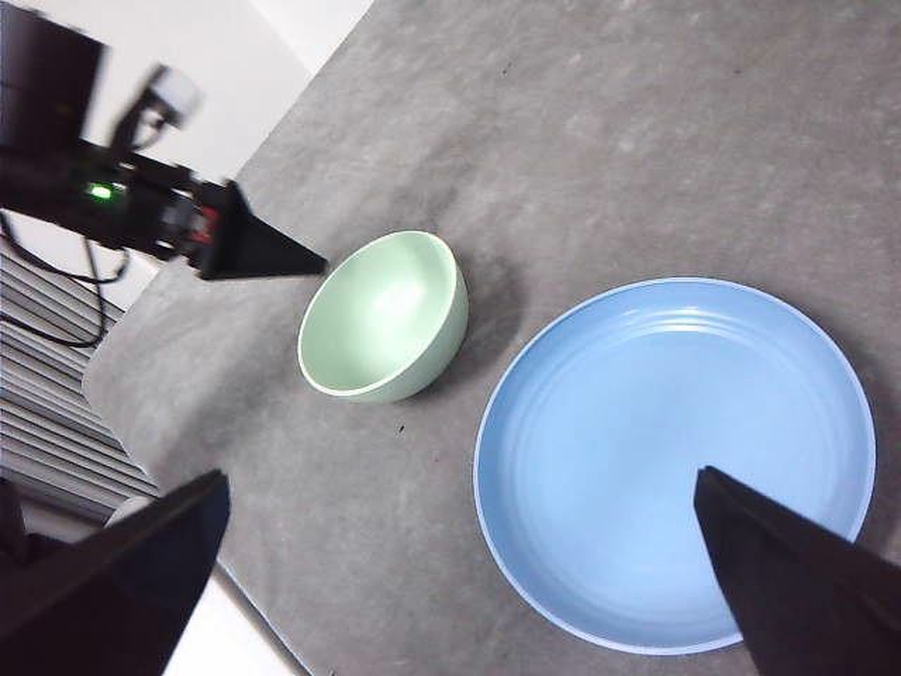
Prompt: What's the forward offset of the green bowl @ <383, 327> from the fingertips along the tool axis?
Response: 374 mm

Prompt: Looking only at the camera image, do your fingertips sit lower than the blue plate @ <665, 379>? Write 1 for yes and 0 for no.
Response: 1

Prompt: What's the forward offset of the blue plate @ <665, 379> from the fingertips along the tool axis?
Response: 220 mm

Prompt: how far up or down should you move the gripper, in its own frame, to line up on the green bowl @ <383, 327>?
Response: Down: 106 mm

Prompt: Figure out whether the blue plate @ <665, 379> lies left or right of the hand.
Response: Right

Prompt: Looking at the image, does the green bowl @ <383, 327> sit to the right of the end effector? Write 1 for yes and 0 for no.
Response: 0

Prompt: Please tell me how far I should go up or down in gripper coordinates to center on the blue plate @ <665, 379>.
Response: Down: 80 mm

